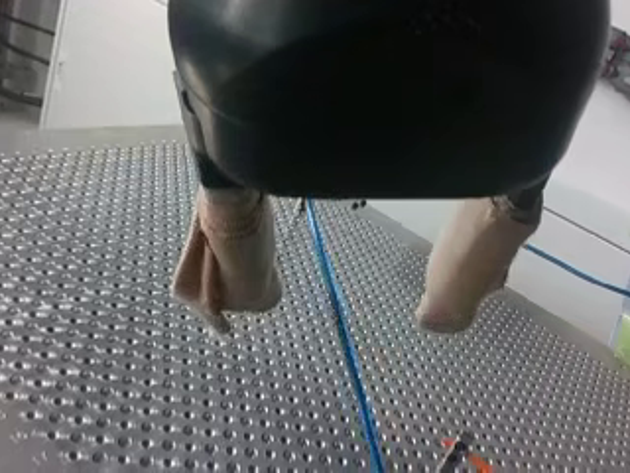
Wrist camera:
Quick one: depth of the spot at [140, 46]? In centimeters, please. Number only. 168.0
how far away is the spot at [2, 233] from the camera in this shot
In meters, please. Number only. 0.521
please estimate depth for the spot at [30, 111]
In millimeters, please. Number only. 2319
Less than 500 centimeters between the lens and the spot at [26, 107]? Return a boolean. True
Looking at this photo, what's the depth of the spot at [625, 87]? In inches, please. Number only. 43.5
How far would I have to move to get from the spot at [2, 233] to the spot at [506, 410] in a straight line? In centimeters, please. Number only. 49.0
